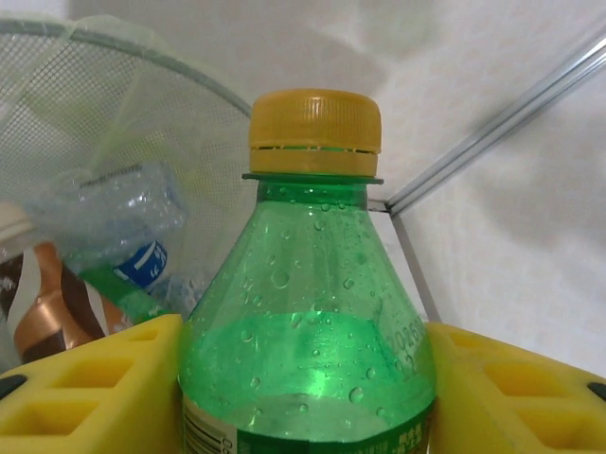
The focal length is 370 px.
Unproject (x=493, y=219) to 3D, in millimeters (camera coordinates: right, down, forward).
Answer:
(348, -10, 667)

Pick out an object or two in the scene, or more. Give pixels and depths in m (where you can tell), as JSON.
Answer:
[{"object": "crushed clear bottle", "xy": [114, 218]}, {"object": "brown-striped bottle", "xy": [46, 303], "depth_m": 0.204}]

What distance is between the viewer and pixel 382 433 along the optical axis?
6.5 centimetres

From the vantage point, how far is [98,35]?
230 mm

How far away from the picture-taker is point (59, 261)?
21.2cm

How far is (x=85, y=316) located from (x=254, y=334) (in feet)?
0.615

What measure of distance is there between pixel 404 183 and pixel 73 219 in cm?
66.8

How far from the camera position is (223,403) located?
0.216ft

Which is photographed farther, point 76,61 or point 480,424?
point 76,61

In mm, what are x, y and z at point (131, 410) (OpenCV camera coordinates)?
(-29, 31, 62)

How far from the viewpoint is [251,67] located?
0.428 meters

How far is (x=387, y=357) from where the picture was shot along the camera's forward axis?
70 millimetres

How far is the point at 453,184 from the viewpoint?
2.421 ft

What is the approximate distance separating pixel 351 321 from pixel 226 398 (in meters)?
0.027

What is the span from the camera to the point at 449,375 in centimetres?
7.3

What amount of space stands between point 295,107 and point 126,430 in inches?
2.63

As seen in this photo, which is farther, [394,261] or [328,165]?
[394,261]
